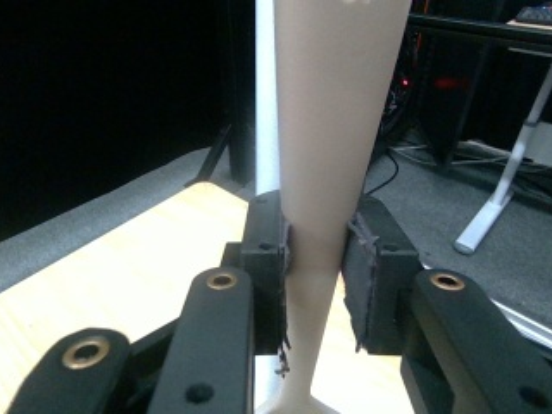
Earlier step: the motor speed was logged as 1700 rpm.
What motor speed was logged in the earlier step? 1700 rpm
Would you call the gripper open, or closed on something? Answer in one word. Closed
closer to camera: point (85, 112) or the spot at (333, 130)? the spot at (333, 130)
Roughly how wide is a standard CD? A standard CD is about 12 centimetres across.
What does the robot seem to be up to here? It seems to be grasping a tall, pale, tapered object with its two black fingers.
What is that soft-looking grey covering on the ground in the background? Grey carpet
